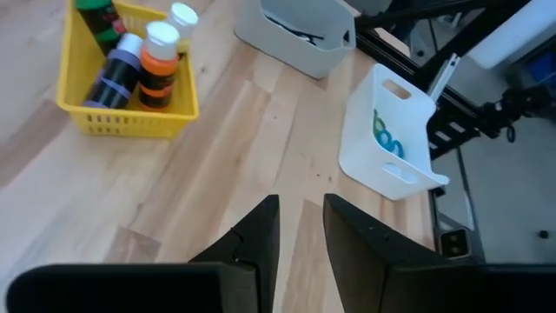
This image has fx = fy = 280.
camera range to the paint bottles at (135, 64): 284 mm
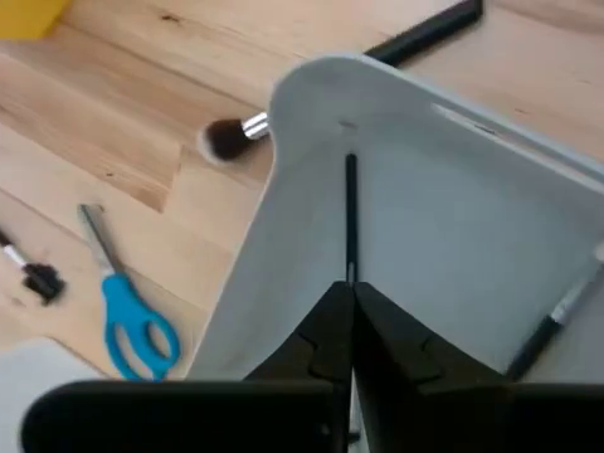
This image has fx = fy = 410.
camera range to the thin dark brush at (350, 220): 198 mm
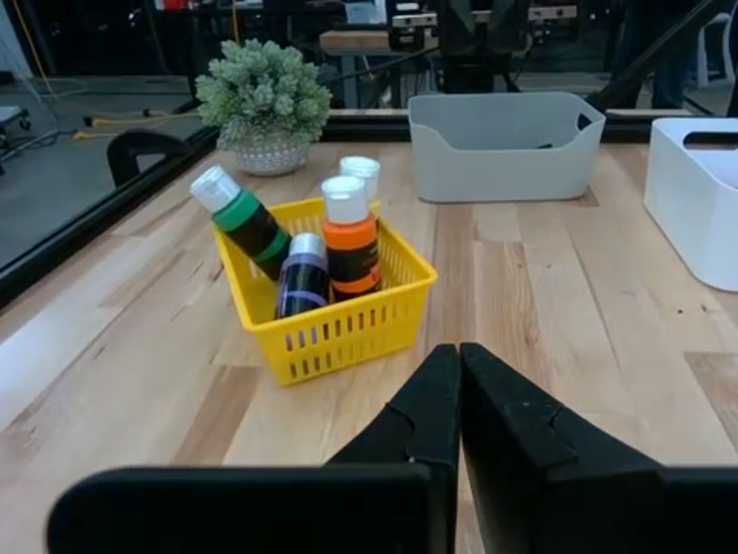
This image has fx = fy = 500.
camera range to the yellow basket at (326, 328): 282 mm
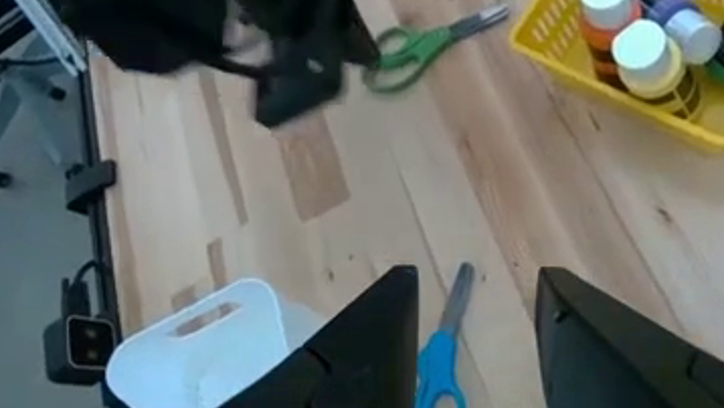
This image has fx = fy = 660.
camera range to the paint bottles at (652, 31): 316 mm
